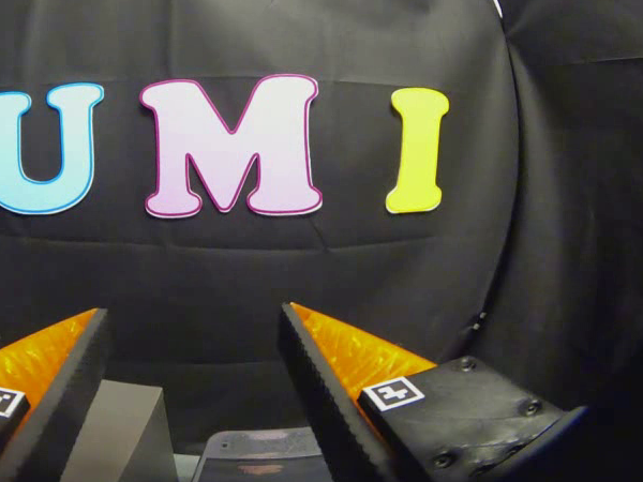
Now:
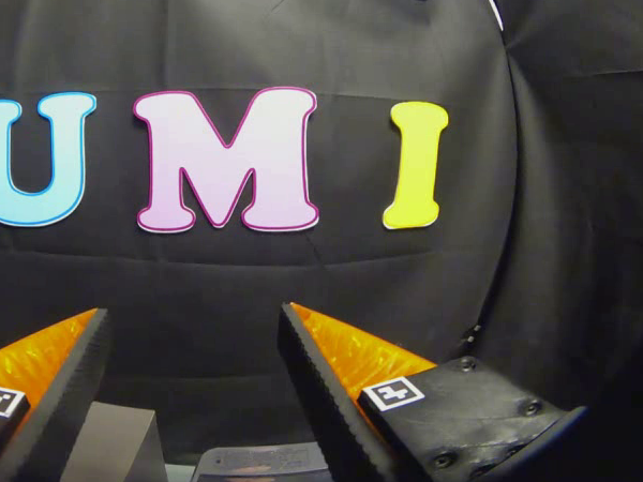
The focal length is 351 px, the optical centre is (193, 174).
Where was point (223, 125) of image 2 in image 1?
[227, 112]
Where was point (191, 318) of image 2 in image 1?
[199, 302]
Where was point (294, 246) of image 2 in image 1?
[298, 230]
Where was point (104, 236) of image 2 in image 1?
[113, 222]
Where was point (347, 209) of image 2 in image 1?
[350, 193]
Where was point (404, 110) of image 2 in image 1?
[405, 96]
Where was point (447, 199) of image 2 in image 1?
[449, 184]
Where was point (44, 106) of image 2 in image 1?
[53, 97]
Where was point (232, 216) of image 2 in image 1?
[237, 201]
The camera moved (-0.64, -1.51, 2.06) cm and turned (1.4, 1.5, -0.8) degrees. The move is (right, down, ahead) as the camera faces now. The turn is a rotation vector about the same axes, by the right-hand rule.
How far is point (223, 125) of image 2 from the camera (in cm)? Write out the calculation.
In image 1: (227, 112)
Lens distortion: too large to triangulate
Estimated depth ≈ 69.3 cm
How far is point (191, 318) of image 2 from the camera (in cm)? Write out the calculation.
In image 1: (199, 302)
Lens distortion: too large to triangulate
Estimated depth ≈ 70.1 cm
